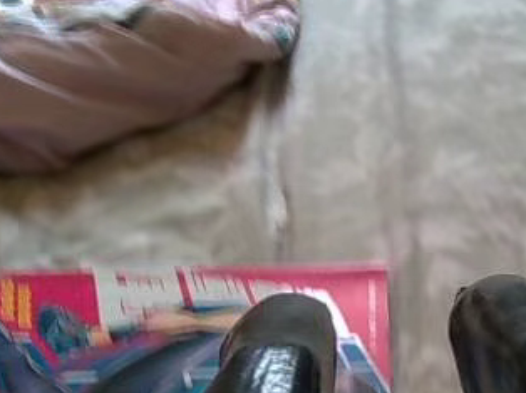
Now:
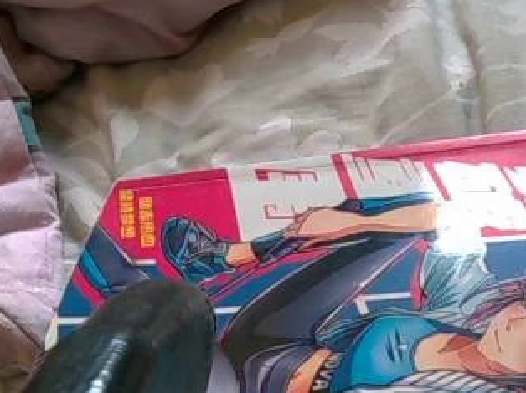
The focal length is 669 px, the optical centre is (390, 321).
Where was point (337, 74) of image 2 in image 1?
[186, 206]
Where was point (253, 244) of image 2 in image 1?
[110, 332]
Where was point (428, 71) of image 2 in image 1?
[254, 212]
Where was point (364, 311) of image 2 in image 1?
[189, 385]
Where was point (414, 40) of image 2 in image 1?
[247, 188]
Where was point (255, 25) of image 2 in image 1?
[124, 159]
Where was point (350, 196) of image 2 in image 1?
[187, 302]
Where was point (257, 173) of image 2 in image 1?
[117, 276]
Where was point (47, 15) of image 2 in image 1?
out of view
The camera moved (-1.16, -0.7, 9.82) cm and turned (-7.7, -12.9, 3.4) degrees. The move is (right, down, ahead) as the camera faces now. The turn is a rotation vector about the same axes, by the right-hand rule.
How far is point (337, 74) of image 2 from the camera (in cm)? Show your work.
Same point in image 1: (186, 206)
Lens distortion: small
Without the rotation = (186, 206) rotated by (7.7, 12.9, -3.4) degrees = (330, 125)
Disparity in y = 125 - 74 = 51 px
Pixels from centre = 125 - 321 = -196 px
Depth = (focal length * move down - pixels from centre * move ahead) / disparity = (669 * (-0.7) - (-196) * 9.82) / 51 = (-468.3 - (-1924.72)) / 51 = 1456.42 / 51 = 28.6 cm
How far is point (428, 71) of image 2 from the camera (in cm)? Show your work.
Same point in image 1: (254, 212)
Lens distortion: small
Without the rotation = (254, 212) rotated by (7.7, 12.9, -3.4) degrees = (396, 124)
Disparity in y = 124 - 71 = 53 px
Pixels from centre = 124 - 321 = -197 px
Depth = (focal length * move down - pixels from centre * move ahead) / disparity = (669 * (-0.7) - (-197) * 9.82) / 53 = (-468.3 - (-1934.54)) / 53 = 1466.24 / 53 = 27.7 cm
